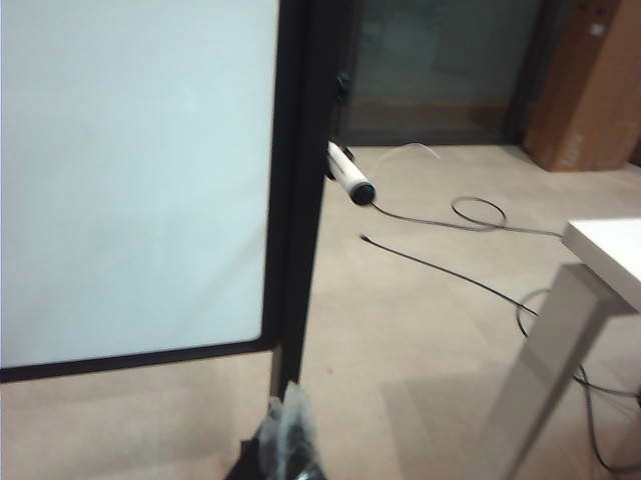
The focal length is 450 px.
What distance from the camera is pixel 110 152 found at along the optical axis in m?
0.271

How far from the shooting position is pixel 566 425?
1132mm

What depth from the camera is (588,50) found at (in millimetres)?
2260

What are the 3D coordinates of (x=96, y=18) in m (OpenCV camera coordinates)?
(-0.117, -0.112, 0.232)

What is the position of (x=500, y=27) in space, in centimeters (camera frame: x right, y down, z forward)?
(91.3, -111.0, 240.3)

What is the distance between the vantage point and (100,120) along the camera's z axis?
0.259 m

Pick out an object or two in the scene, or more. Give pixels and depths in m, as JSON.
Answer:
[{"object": "tan floor", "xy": [421, 330], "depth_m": 1.354}, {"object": "white table", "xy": [605, 250], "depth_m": 0.419}, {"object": "pen", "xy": [349, 171], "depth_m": 0.282}, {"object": "brown cabinet", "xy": [585, 81], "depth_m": 2.296}]

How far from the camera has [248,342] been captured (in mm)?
381

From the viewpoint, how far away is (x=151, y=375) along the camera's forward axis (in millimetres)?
1205

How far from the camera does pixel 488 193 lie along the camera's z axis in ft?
7.352

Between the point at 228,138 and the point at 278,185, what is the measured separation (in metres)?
0.046

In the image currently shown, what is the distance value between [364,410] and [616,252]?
80.5cm

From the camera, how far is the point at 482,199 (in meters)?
2.176

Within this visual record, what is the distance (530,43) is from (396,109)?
2.667ft

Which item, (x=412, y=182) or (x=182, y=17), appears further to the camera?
(x=412, y=182)

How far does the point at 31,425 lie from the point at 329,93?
1.152 meters

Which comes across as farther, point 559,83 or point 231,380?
point 559,83

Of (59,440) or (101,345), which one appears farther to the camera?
(59,440)
